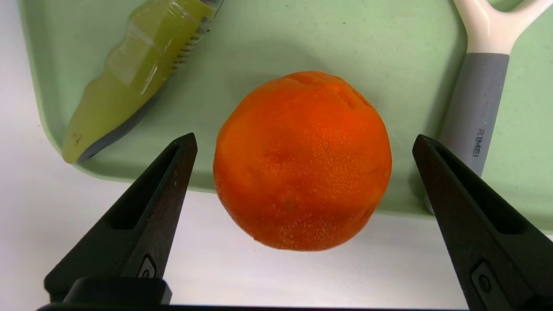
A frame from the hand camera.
whats closer to the camera the green tray at 303,36 or the point at 6,179
Write "skip" for anything that's not in the picture. -> The green tray at 303,36.
